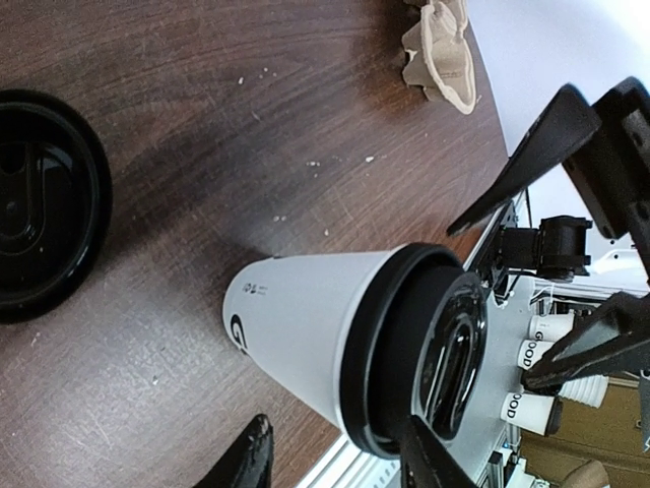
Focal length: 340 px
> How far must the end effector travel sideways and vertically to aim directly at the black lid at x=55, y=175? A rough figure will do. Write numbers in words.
left by twelve centimetres / up by seven centimetres
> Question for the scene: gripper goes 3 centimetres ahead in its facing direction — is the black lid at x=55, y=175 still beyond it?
yes
